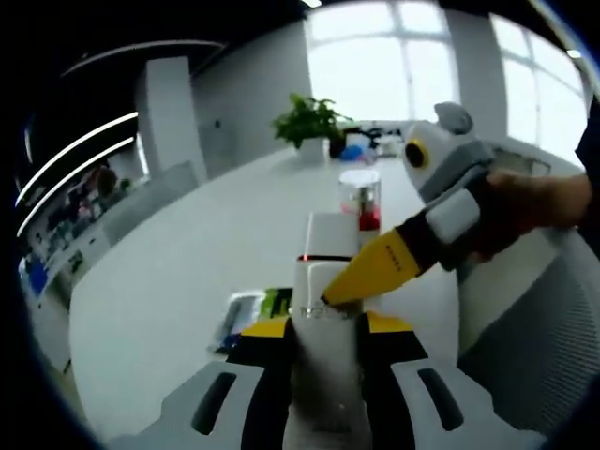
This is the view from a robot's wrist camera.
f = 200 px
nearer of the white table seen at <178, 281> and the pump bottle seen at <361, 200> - the pump bottle
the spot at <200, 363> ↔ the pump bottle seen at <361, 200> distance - 27.7 cm
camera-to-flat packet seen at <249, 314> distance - 24.7 cm
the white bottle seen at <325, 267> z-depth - 11.5 cm
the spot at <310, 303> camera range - 10.5 cm
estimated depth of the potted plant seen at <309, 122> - 86.8 cm
